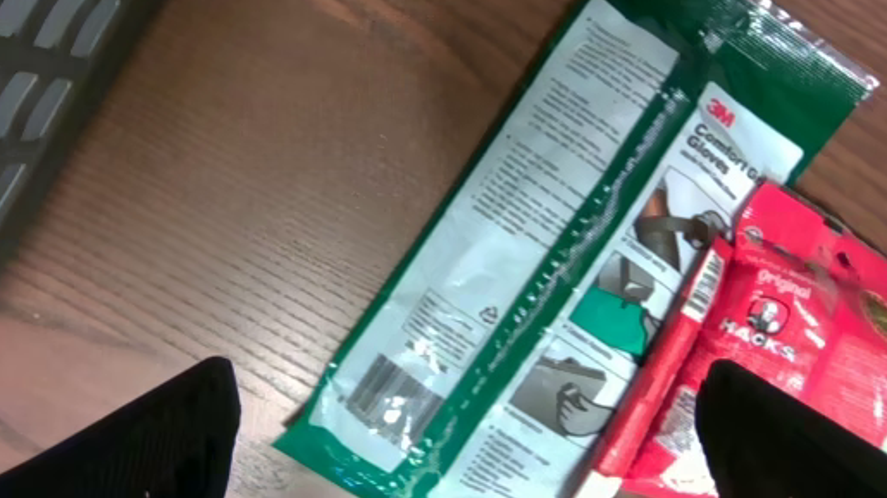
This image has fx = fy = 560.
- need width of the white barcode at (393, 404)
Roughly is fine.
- 37 mm
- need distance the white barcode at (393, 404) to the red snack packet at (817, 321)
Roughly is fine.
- 194 mm
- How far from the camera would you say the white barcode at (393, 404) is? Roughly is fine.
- 257 mm
